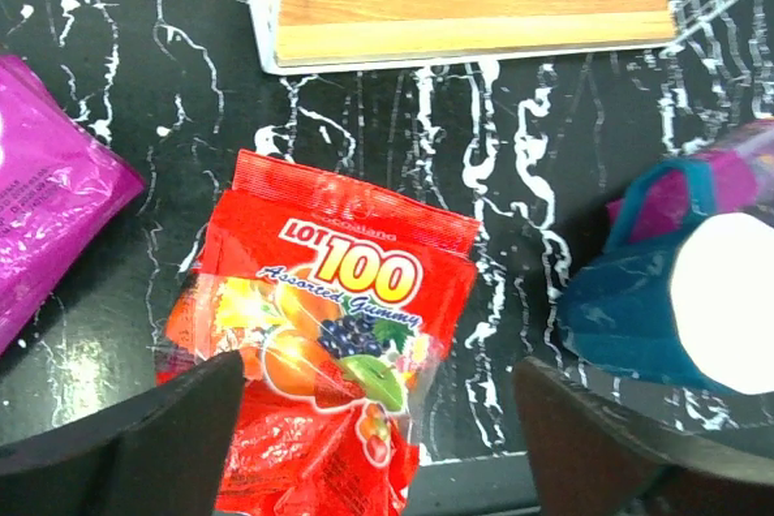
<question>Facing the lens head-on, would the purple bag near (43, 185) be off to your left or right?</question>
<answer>right</answer>
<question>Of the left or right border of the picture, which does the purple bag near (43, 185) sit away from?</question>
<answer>right</answer>
